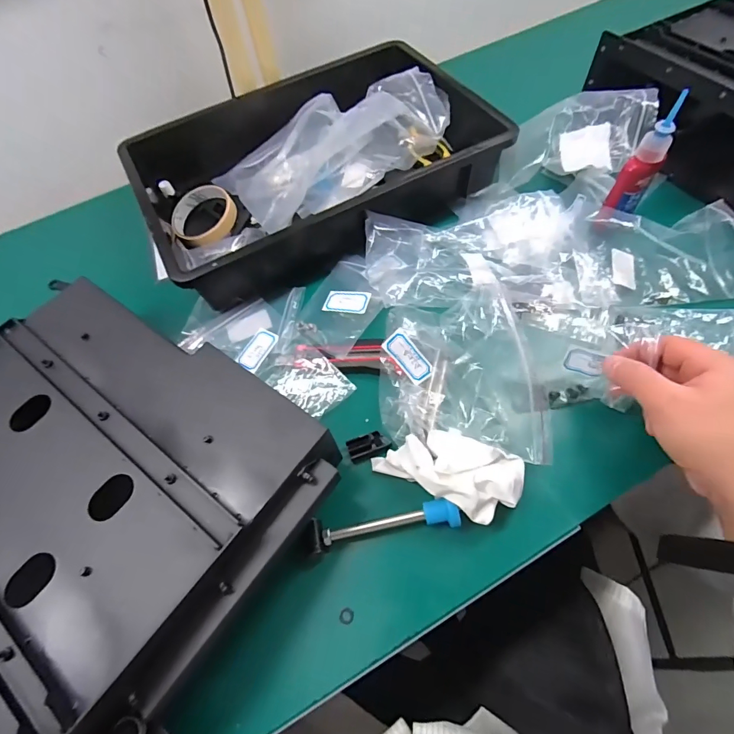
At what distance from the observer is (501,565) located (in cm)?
33.8

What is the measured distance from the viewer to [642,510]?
0.615m

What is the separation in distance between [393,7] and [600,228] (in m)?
0.488

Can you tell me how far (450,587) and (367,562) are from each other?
7.1 centimetres

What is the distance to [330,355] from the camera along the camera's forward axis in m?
0.436

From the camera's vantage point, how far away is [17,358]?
360 mm

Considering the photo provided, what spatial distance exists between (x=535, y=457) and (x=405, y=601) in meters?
0.166

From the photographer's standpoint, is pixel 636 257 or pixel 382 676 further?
pixel 382 676

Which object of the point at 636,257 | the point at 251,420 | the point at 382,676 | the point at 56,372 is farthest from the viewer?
the point at 382,676

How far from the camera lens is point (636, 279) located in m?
0.459

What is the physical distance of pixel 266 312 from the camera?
48.5cm

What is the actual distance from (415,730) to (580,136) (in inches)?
27.04

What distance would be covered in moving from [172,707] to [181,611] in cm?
7.3

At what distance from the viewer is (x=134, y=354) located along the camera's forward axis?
0.358 metres

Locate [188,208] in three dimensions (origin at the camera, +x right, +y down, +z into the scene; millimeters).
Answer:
(-239, -213, 552)

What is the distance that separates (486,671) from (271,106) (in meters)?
0.824

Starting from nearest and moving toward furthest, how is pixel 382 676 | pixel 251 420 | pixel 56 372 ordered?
pixel 251 420
pixel 56 372
pixel 382 676

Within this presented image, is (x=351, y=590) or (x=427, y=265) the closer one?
(x=351, y=590)

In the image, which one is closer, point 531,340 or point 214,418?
point 214,418

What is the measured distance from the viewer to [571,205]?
499 millimetres

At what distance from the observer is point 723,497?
28.8 centimetres

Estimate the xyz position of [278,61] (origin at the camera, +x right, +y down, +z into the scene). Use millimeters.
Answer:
(-123, -424, 571)

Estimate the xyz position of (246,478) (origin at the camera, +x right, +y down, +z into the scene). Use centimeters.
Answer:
(-8.7, 8.1, 29.7)
